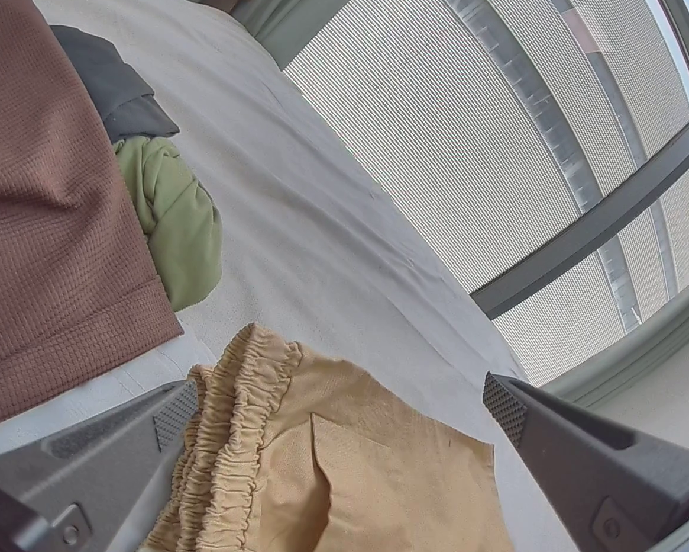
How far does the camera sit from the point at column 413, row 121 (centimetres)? Its depth is about 104.3 centimetres.
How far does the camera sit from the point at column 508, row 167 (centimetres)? Its depth is about 111.3 centimetres.
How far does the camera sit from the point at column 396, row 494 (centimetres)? Its depth is about 22.8 centimetres.
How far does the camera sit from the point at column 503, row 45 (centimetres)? Its depth is about 86.8 centimetres.
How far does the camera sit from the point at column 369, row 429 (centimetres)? Its depth is about 24.4 centimetres.
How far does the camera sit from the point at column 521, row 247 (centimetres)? Its depth is about 131.1 centimetres.
